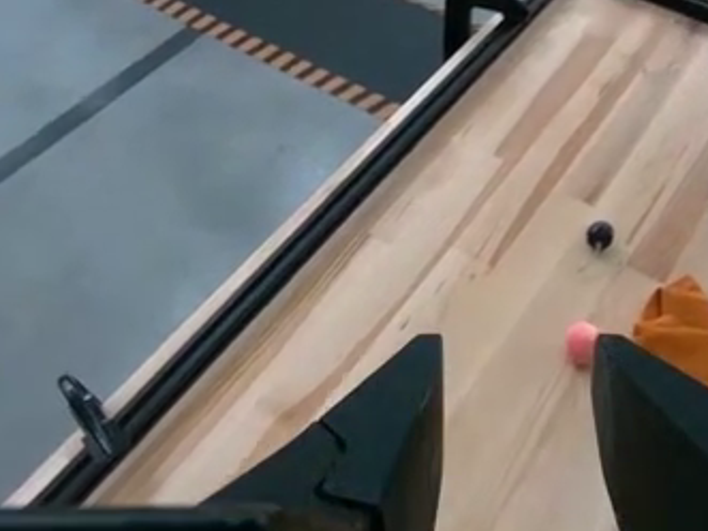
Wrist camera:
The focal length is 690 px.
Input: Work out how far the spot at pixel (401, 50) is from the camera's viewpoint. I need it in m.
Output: 2.121
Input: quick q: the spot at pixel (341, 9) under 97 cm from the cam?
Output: No
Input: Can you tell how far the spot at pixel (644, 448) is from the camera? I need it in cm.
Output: 7.9
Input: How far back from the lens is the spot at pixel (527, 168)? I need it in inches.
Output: 26.1
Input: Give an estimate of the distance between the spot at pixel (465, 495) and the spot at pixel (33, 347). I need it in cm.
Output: 138.5
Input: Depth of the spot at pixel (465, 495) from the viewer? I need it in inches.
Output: 19.5
